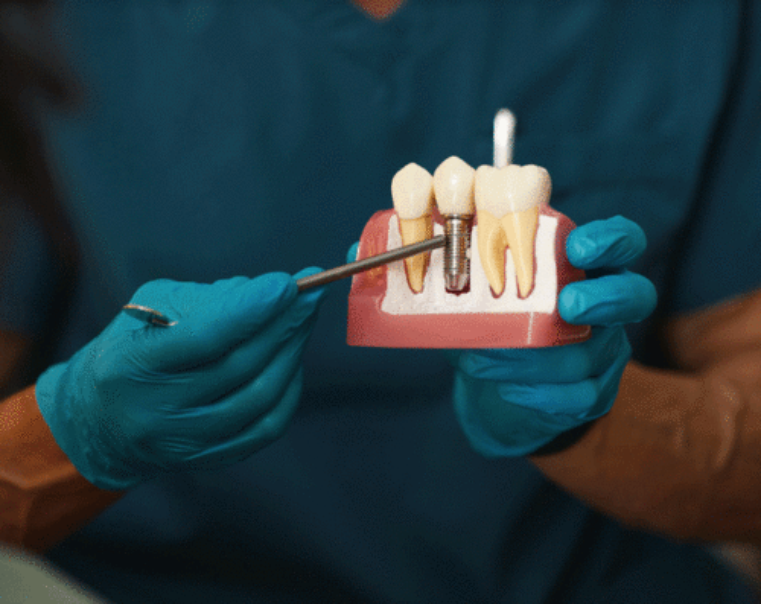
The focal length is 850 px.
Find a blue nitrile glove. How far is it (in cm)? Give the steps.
Pixel: (183, 379)
Endpoints: (58, 443), (323, 294)
Apparent size = sqrt((323 - 58)**2 + (443 - 294)**2) = 304 px
True size ~ 13.5 cm
Depth = focal length * true size / apparent size = 850 * 13.5 / 304 = 37.7 cm
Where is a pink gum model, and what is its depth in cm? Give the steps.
Pixel: (454, 323)
Endpoints: (350, 305), (588, 326)
Apparent size = sqrt((588 - 350)**2 + (326 - 305)**2) = 239 px
True size ~ 10.2 cm
Depth = focal length * true size / apparent size = 850 * 10.2 / 239 = 36.3 cm
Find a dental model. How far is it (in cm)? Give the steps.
Pixel: (466, 271)
Endpoints: (347, 335), (554, 210)
Apparent size = sqrt((554 - 347)**2 + (335 - 210)**2) = 242 px
True size ~ 10.2 cm
Depth = focal length * true size / apparent size = 850 * 10.2 / 242 = 35.8 cm
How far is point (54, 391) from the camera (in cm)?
39.7
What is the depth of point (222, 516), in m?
0.48
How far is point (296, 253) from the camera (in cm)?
46.4
